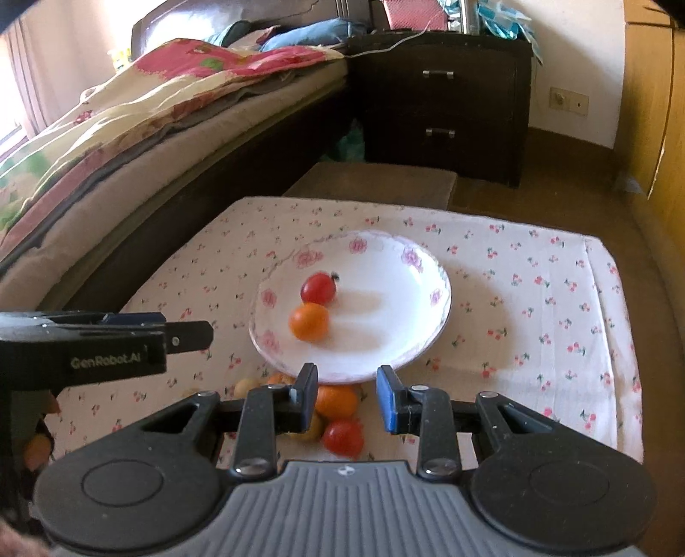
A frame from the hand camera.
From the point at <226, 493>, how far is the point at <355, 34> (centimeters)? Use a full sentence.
The real-world distance between the point at <226, 493> and the point at <355, 34> is approximately 115.7 cm.
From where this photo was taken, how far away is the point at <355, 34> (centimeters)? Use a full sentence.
From the viewpoint of this photo, the point at <355, 34> is 77.6 cm away.
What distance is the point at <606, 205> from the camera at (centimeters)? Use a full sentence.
The estimated depth of the point at <606, 205> from the camera is 80.8 cm.
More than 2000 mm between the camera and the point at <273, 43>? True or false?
False.
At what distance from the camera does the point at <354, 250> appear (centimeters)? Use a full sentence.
The z-distance from the camera to the point at <354, 250> is 34.7 cm.
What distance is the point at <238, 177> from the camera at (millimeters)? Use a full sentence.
Measured from the camera, the point at <238, 177> is 556 mm away.
